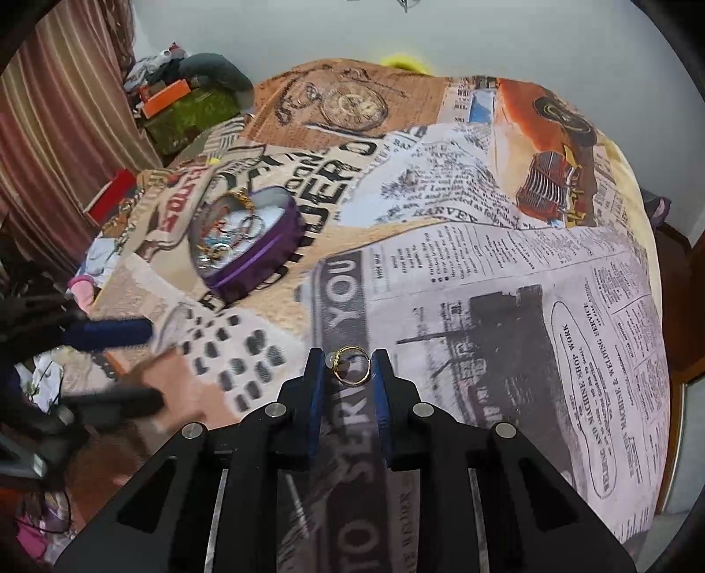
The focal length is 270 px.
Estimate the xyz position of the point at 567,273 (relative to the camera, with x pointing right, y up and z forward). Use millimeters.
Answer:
(157, 12, 142)

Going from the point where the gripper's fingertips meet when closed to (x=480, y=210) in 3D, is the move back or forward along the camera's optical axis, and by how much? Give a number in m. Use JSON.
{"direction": "forward", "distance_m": 0.043}

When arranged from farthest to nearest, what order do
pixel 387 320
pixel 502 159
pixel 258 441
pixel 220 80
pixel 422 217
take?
pixel 220 80
pixel 502 159
pixel 422 217
pixel 387 320
pixel 258 441

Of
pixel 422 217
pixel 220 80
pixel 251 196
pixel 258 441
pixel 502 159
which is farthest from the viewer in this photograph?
pixel 220 80

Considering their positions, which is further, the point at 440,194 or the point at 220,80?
the point at 220,80

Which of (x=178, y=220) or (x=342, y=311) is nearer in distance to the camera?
(x=342, y=311)

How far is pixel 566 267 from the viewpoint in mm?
145

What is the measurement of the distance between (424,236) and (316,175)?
0.478ft

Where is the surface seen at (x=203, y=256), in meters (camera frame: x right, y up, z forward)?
(-0.114, 0.029, 0.201)

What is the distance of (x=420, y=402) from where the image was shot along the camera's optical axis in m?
0.081

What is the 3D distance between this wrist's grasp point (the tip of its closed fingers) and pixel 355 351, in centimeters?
0.9

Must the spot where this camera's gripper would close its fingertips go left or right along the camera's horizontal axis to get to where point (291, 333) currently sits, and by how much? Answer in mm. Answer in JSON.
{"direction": "left", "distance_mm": 28}

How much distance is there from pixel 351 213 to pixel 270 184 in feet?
0.343

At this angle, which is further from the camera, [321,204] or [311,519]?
[321,204]

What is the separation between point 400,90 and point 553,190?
0.399 m

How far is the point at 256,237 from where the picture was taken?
20.1 cm

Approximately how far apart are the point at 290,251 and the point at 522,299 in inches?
6.63

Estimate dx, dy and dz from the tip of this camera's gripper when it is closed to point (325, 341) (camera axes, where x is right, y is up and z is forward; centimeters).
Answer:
(-1.0, 1.1, 0.6)

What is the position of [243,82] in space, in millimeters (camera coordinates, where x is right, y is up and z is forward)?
(-587, 1229, 1174)

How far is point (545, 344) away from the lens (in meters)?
0.126

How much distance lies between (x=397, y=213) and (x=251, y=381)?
15.7 cm

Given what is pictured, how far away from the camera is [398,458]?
0.065 m

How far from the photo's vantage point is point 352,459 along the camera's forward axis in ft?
0.318

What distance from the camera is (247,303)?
0.518 ft

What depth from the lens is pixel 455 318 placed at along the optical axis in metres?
0.137

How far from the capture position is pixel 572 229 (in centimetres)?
17.2

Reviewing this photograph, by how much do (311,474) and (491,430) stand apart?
73mm
